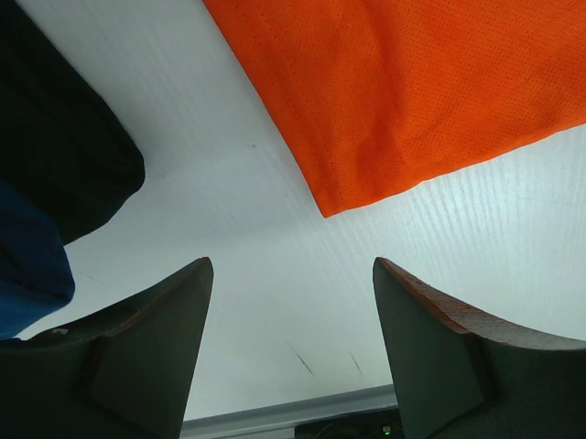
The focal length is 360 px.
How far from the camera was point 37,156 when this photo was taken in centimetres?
14.3

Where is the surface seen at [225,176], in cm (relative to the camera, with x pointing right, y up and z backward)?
(-3.6, 2.5, -18.6)

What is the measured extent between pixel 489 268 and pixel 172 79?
0.21 m

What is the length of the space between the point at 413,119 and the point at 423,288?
0.08 m

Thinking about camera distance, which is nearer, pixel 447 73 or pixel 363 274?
pixel 447 73

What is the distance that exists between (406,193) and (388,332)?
8.8 centimetres

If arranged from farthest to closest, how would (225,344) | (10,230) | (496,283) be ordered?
(225,344) → (496,283) → (10,230)

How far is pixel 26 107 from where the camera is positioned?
0.14 metres

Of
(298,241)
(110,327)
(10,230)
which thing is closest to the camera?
(110,327)

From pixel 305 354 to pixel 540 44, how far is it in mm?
252

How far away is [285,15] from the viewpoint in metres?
0.14

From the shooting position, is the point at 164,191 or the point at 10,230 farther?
the point at 164,191

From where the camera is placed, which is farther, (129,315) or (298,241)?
(298,241)

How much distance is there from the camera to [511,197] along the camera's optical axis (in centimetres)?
19.3

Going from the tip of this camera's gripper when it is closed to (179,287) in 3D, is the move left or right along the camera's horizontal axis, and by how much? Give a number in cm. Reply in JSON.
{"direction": "left", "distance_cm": 3.4}

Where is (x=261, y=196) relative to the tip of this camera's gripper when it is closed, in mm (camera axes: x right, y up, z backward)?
(-16, 33, -44)

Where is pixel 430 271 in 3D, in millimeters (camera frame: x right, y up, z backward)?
(87, -30, -230)

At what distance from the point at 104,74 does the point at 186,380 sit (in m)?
0.13

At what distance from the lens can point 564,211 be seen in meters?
0.20

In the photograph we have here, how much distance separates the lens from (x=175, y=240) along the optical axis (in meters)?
0.21

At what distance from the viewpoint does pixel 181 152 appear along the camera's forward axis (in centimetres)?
17.7

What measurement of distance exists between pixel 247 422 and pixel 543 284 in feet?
1.02

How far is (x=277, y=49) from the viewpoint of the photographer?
14.4 cm

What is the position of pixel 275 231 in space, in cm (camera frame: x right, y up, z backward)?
(-1.2, -0.4, -21.0)

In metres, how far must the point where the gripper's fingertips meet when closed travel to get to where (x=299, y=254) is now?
0.07

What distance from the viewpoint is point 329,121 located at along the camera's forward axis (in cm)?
16.2

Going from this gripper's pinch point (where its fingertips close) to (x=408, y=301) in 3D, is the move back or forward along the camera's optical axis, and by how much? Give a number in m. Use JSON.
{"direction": "back", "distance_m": 0.043}
